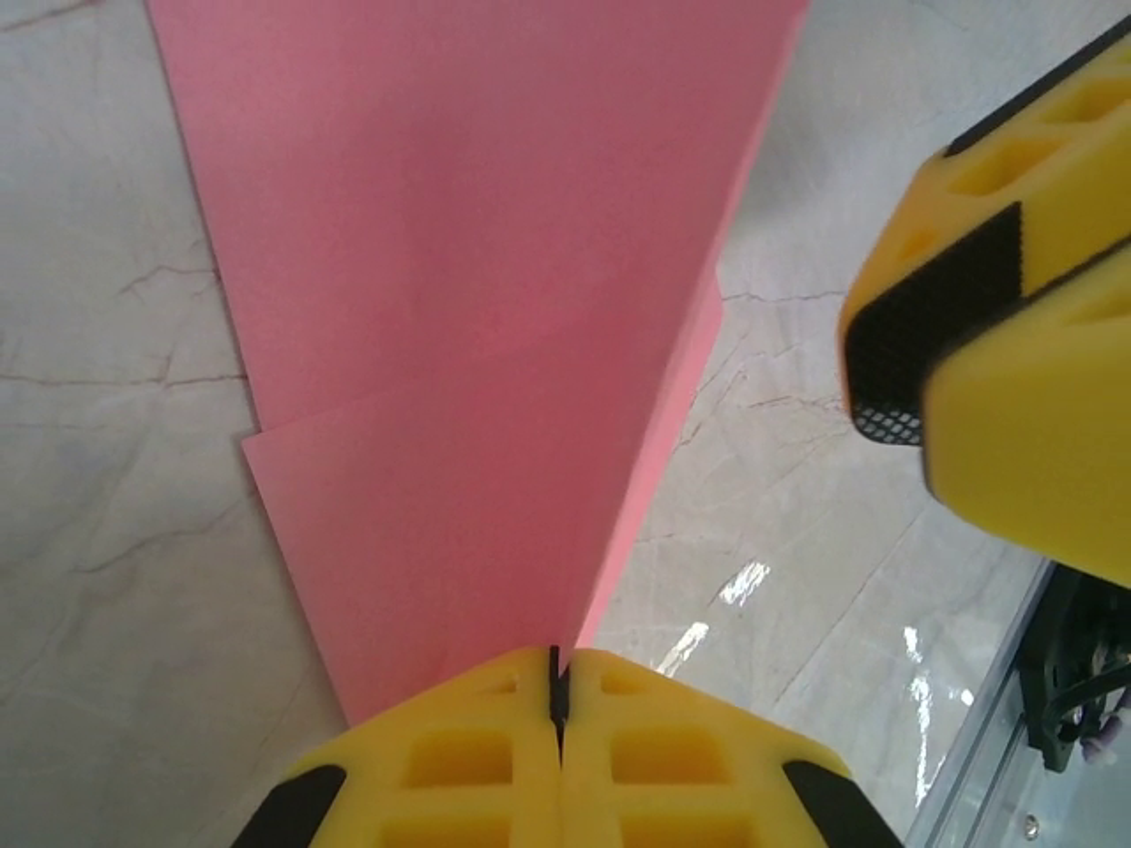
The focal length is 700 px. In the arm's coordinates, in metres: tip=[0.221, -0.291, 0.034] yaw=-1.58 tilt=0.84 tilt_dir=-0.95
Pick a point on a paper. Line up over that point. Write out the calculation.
Paper: at (478, 265)
Spot straight below the gripper: (477, 655)
Offset right in the image ~ 0.000 m
Offset up in the image ~ 0.059 m
Image right, in the arm's axes = (cos(yaw), sin(yaw)) = (cos(-1.58), sin(-1.58)) = (-0.009, -1.000)
Image up, in the arm's axes = (-sin(yaw), cos(yaw)) = (1.000, -0.009)
Move = offset right * image right + offset up * image up = 0.000 * (-0.009, -1.000) + 0.059 * (1.000, -0.009) = (0.059, -0.001) m
Goal = tip + move = (0.221, -0.291) + (0.059, -0.001) = (0.280, -0.292) m
Distance to move = sqrt(0.059**2 + (-0.001)**2) = 0.059 m
Lined up before moving (within 0.02 m)? 0.059 >= 0.02, so no
